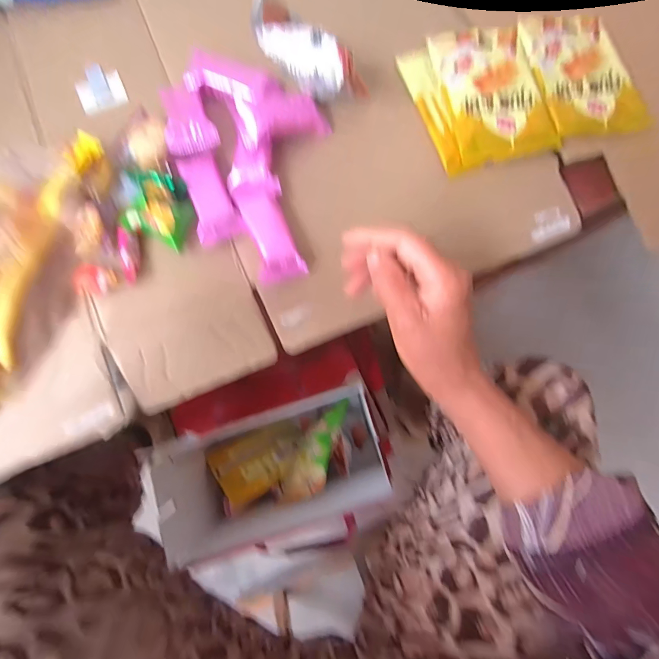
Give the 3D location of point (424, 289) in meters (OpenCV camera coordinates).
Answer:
(0.064, -0.027, 0.241)

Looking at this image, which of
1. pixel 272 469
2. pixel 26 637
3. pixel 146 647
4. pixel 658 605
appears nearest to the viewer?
pixel 658 605

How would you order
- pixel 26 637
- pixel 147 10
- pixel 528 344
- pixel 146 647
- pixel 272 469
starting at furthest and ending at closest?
pixel 528 344
pixel 272 469
pixel 147 10
pixel 146 647
pixel 26 637

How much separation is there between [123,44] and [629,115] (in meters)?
0.545

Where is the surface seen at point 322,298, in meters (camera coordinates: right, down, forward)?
(-0.006, -0.030, 0.347)

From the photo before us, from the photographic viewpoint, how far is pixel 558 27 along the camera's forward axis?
0.396 meters

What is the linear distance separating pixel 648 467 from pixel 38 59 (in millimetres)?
1425

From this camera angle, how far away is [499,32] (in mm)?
389

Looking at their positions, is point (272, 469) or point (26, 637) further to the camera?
point (272, 469)

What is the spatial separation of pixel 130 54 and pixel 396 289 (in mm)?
404

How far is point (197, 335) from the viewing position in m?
0.341

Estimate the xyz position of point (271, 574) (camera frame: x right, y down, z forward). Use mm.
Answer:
(-112, 471, 686)

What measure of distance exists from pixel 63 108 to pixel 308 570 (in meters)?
0.782

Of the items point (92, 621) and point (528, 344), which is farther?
point (528, 344)

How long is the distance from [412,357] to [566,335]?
906 mm

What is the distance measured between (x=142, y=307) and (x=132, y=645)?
29.0 centimetres

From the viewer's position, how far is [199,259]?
34.1 centimetres

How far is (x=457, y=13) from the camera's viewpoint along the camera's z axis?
39.8 cm

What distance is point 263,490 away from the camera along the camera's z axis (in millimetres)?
527

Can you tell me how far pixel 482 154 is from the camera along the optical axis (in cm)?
35.1

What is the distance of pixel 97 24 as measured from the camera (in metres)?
0.411

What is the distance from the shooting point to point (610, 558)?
0.728 ft

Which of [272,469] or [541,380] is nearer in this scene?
[541,380]
